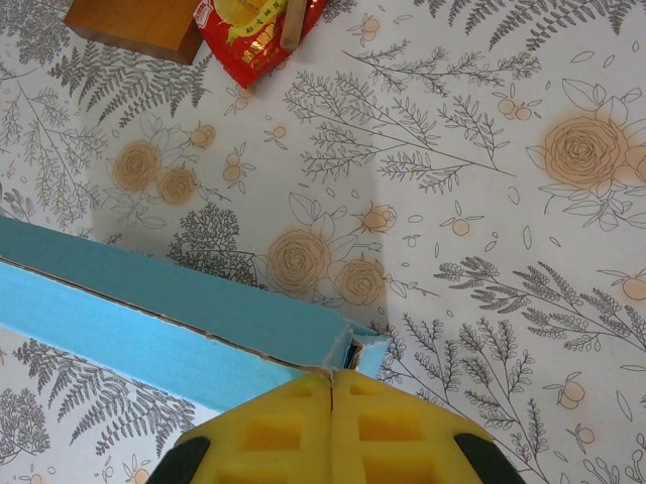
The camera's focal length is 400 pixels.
Please identify whether the packet or the board at (136, 25) is closer to the gripper's fingertips.

the packet

Toward which side edge of the image should the box at (151, 323) be moved to line up with the gripper?

right

To reach where the box at (151, 323) sits, must the board at (136, 25) move closer to the camera or farther from the camera?

closer

In the image, is the box at (151, 323) down or up with respect to the board at (136, 25)?

down

